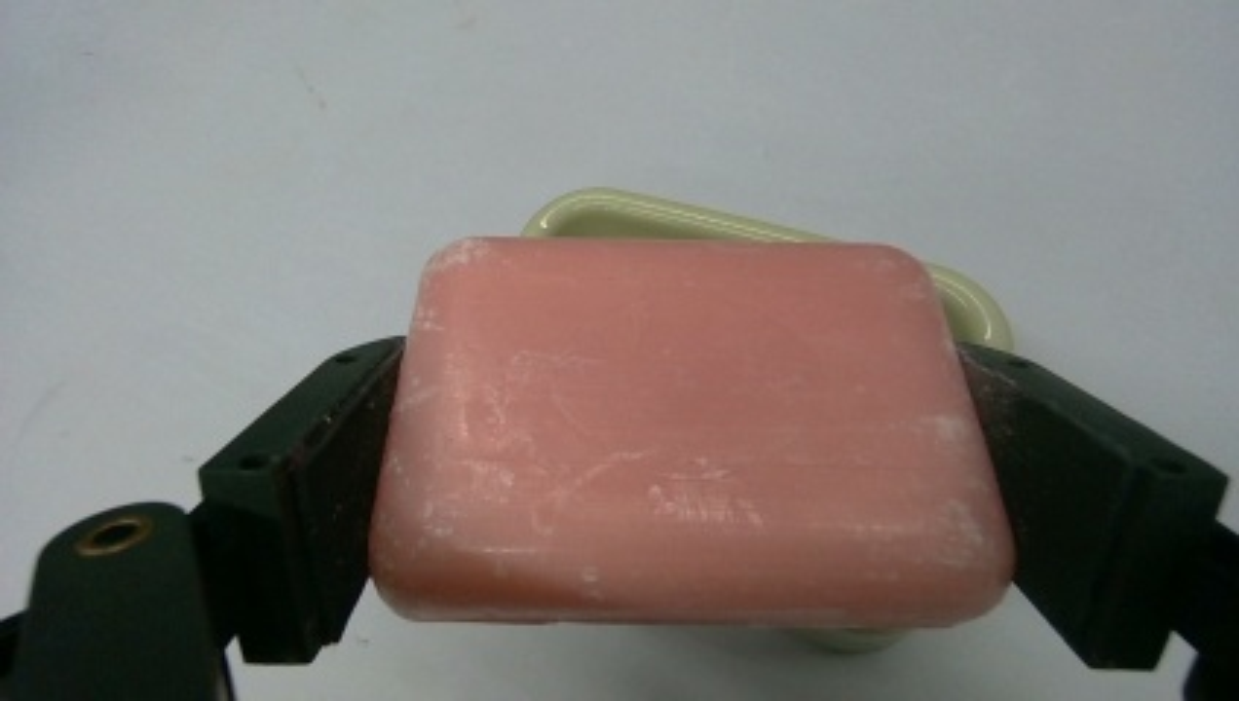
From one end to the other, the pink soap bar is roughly 7.2 centimeters.
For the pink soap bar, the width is 5.0 centimeters.
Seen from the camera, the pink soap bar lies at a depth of 7.6 centimeters.
